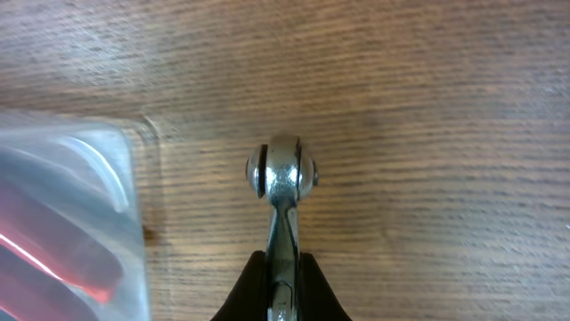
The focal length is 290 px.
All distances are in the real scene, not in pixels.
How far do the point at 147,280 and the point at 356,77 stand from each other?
0.116 meters

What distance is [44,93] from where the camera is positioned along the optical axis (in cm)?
10.7

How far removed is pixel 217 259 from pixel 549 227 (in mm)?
113

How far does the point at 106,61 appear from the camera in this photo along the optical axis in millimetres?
100

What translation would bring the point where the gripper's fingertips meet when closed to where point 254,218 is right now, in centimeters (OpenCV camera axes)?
(-1.0, -1.3, 1.1)

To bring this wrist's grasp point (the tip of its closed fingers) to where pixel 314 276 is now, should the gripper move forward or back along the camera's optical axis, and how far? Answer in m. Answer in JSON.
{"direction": "back", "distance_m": 0.021}

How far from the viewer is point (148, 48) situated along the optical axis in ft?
0.316

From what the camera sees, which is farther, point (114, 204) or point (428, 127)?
point (114, 204)

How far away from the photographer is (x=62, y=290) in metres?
0.132

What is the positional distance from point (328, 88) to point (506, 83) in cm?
5.0

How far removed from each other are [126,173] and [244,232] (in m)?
0.051

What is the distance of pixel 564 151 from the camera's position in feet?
0.273

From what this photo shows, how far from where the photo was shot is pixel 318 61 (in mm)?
89

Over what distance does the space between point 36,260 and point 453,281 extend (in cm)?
17.3

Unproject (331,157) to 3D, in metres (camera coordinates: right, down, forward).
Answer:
(0.016, -0.001, 0.096)

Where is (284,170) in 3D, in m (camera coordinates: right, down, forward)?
(0.001, 0.003, 0.083)

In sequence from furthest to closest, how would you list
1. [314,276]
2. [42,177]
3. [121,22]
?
[42,177] > [121,22] > [314,276]

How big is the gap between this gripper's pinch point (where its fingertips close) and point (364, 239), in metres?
0.030

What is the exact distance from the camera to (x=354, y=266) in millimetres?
104

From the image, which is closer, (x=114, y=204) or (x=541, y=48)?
(x=541, y=48)

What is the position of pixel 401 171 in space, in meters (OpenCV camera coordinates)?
(0.038, 0.004, 0.093)

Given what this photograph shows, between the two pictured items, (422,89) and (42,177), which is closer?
(422,89)

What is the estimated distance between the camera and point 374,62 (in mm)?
86

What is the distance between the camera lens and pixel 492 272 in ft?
0.316

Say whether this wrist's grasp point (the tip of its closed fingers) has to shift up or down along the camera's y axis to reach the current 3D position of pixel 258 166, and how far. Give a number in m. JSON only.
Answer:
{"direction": "up", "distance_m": 0.033}

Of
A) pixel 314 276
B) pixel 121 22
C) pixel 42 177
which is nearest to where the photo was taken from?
pixel 314 276

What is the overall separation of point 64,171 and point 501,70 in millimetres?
155
